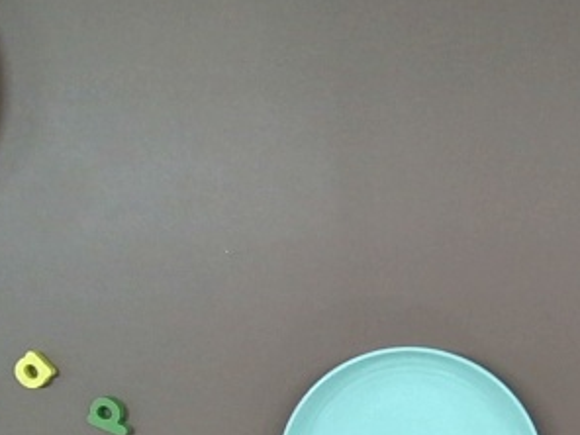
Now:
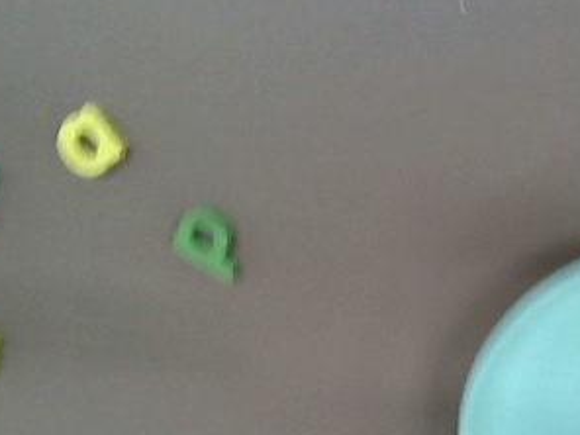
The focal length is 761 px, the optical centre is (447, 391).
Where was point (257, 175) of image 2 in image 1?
[132, 368]
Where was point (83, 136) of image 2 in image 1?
[29, 366]
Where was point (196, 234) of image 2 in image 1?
[101, 408]
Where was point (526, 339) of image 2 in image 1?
[312, 433]
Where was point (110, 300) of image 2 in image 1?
out of view
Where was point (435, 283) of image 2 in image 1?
[251, 411]
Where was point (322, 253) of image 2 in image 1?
[179, 407]
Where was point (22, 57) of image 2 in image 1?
out of view
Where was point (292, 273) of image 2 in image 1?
[164, 424]
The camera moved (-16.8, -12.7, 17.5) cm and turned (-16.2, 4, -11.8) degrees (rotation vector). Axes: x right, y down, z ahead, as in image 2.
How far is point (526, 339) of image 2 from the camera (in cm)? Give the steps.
In image 1: (312, 433)
Lens distortion: small
With the camera's turn undone = (312, 433) rotated by (16.2, -4, 11.8) degrees = (268, 179)
Shift in x = 268 - 526 = -258 px
Pixels from centre = 268 - 447 = -179 px
Depth = (focal length * move right - pixels from centre * move ahead) / shift = (761 * (-16.8) - (-179) * 17.5) / (-258) = (-12784.8 - (-3132.5)) / (-258) = -9652.3 / (-258) = 37.4 cm
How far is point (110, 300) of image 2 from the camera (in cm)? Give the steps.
In image 1: out of view, so can't triangulate
Depth ≈ 38.0 cm
